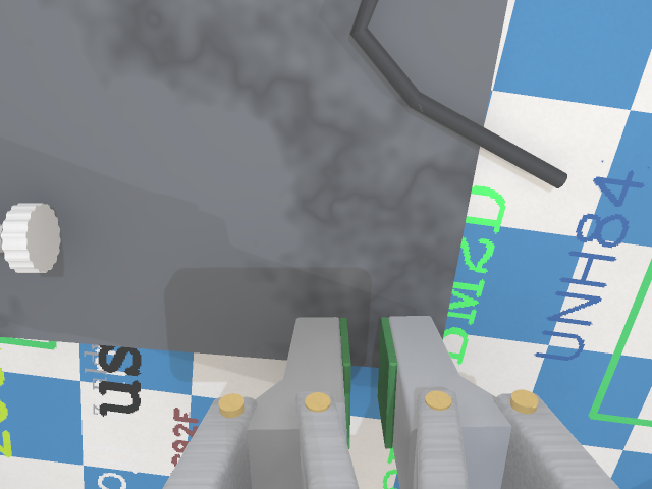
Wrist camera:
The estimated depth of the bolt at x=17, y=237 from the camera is 11.2 centimeters.
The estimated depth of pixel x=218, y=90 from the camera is 11.4 centimeters.
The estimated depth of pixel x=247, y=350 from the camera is 13.8 centimeters.
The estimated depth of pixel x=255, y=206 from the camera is 12.4 centimeters.
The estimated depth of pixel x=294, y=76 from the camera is 11.3 centimeters.
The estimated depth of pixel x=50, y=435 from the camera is 15.0 centimeters.
